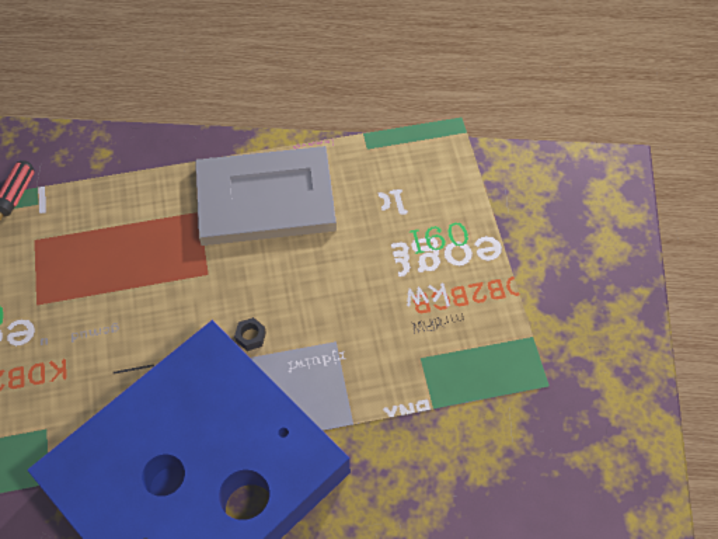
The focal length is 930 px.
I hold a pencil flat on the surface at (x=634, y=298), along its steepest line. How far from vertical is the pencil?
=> Around 90°
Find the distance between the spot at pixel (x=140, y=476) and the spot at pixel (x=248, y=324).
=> Around 0.13 m
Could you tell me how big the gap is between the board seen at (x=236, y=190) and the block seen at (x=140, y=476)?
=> Around 0.08 m
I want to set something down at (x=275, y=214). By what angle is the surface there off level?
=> Around 0°
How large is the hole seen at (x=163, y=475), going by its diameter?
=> Around 0.03 m
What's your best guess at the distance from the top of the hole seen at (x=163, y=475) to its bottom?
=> Around 0.03 m
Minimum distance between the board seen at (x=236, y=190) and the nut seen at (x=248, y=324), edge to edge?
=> Around 0.07 m
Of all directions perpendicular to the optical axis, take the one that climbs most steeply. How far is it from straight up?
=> Around 60°
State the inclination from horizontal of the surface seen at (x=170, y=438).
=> Around 0°
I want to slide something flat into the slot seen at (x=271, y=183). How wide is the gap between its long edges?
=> Around 0.02 m
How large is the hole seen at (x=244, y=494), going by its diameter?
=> Around 0.03 m
